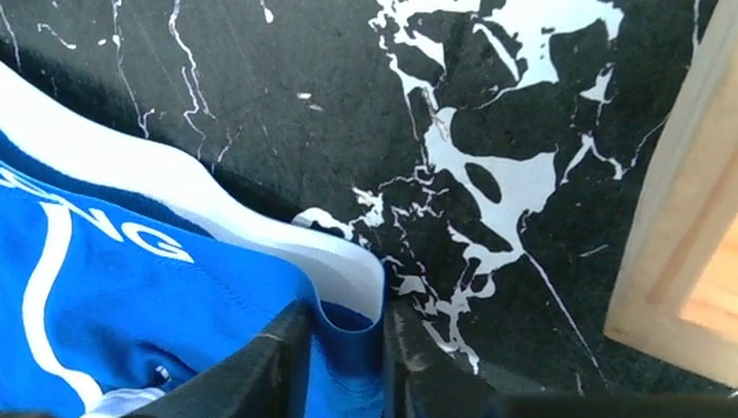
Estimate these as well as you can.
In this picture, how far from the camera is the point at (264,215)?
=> 15.2 centimetres
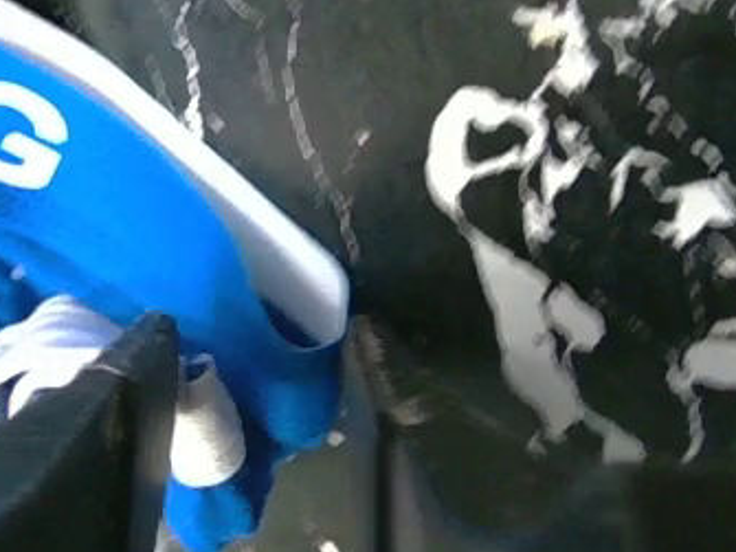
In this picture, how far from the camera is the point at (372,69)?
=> 11.9 centimetres
